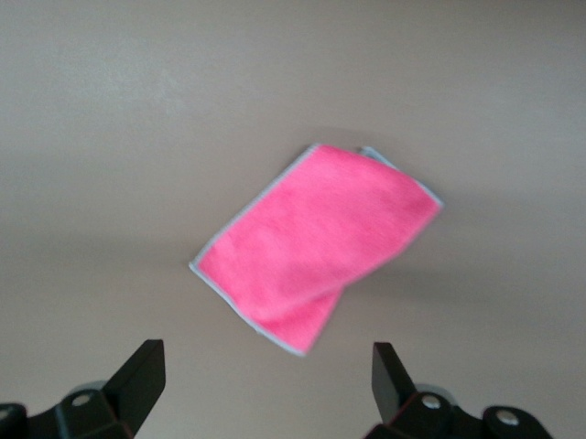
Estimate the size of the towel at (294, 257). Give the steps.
True size ≈ 23.0 cm
Edges: (240, 316), (386, 160)
Apparent size = √((386 − 240)² + (316 − 160)²) = 214 px
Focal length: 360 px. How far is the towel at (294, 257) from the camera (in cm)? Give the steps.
Distance = focal length × true size / apparent size = 360 × 23.0 / 214 = 38.7 cm
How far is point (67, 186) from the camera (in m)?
0.368
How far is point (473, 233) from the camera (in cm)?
37.0
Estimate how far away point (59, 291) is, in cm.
39.7
